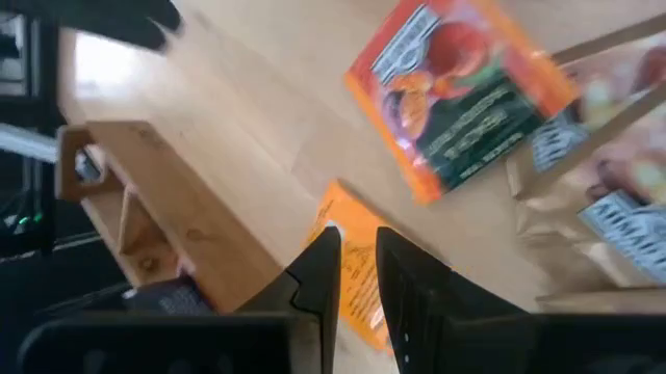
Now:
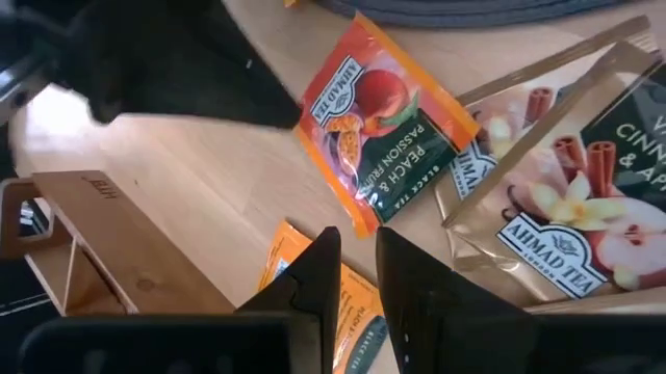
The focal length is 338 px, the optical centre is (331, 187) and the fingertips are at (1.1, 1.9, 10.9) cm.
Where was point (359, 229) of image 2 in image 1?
[417, 196]
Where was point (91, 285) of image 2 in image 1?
[142, 232]
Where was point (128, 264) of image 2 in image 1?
[178, 214]
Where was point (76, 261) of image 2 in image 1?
[128, 208]
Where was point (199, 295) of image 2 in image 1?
[245, 249]
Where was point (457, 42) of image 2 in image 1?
out of view
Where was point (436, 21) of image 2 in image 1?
out of view
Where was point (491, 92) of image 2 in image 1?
[594, 51]
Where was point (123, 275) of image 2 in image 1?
[173, 225]
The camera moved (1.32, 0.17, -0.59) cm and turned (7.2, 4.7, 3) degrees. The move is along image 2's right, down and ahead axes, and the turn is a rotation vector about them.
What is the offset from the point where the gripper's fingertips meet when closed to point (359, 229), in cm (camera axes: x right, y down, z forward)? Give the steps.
Same point in image 1: (417, 196)
Lens distortion: small
Corrected for the turn = (417, 196) rotated by (-7.2, -4.7, -3) degrees = (390, 235)
Shift in x = 390 - 359 = 31 px
Pixels from centre = 390 - 331 = 59 px
Depth = (focal length × move right - pixels from centre × move ahead) / shift = (338 × 1.32 - 59 × (-0.59)) / 31 = (446.16 - (-34.81)) / 31 = 480.97 / 31 = 15.5 cm
Right of the camera = (x - centre x) × depth / focal length = (359 - 331) × 15.5 / 338 = 1.3 cm
Down from the camera = (y - centre y) × depth / focal length = (229 - 187) × 15.5 / 338 = 1.9 cm
From the fingertips = (right, down, depth) - fingertips = (1.3, 1.9, 15.5) - (1.1, 1.9, 10.9) = (0.2, 0.0, 4.6) cm
Between the fingers? no
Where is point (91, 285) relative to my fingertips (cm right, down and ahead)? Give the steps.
Same point in image 1: (142, 232)
Lens distortion: small, but there's too little parallax to triangulate reliably
Depth ≈ 24.8 cm
Right of the camera ≈ -17.9 cm
Down from the camera ≈ 7.3 cm
From the fingertips = (right, down, depth) - fingertips = (-17.9, 7.3, 24.8) - (1.1, 1.9, 10.9) = (-19.0, 5.4, 13.9) cm
Between the fingers? no
